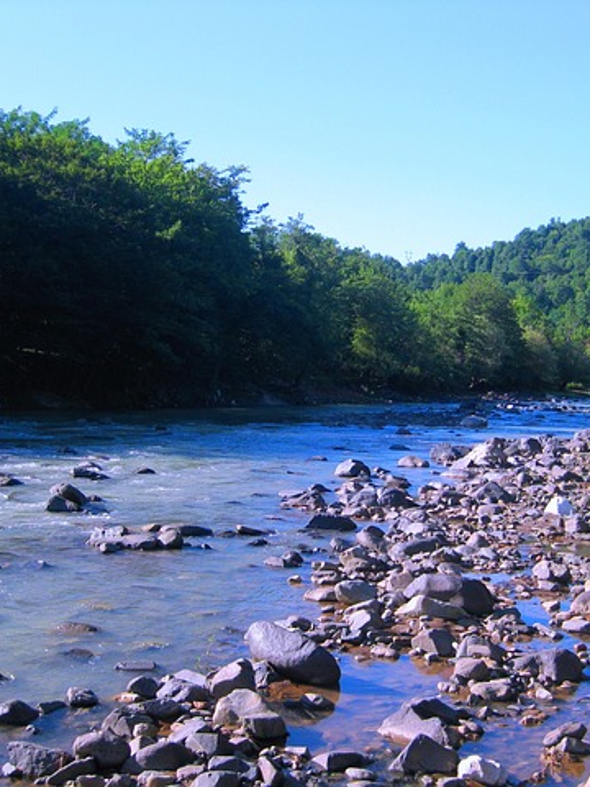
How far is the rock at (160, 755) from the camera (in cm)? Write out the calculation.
Edge pixels: (132, 757), (195, 757)
True size ≈ 39.3 cm
Apparent size = 195 - 132 = 63 px
Focal length ≈ 870 px
Depth = focal length · true size / apparent size = 870 · 39.3 / 63 = 542.7 cm
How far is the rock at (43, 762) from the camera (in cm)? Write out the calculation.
Edge pixels: (7, 746), (70, 761)
True size ≈ 39.6 cm
Apparent size = √((70 - 7)² + (761 - 746)²) = 65 px
Depth = focal length · true size / apparent size = 870 · 39.6 / 65 = 530.0 cm
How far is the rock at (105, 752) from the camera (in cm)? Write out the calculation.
Edge pixels: (72, 749), (130, 749)
True size ≈ 36.3 cm
Apparent size = 130 - 72 = 58 px
Depth = focal length · true size / apparent size = 870 · 36.3 / 58 = 544.5 cm
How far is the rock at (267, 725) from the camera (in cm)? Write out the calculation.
Edge pixels: (242, 727), (286, 725)
True size ≈ 30.5 cm
Apparent size = √((286 - 242)² + (727 - 725)²) = 44 px
Depth = focal length · true size / apparent size = 870 · 30.5 / 44 = 603.1 cm
